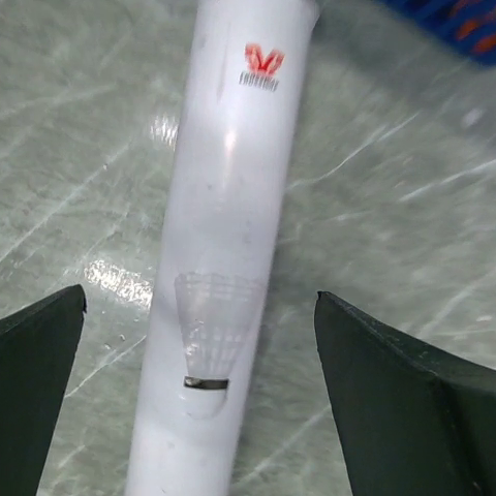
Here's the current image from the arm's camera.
> How should I move, left or right, to get my gripper in line with the white tube at [249, 54]?
A. left
B. right
B. right
> Report the depth value at the white tube at [249, 54].
A. 399 millimetres
B. 198 millimetres
B. 198 millimetres
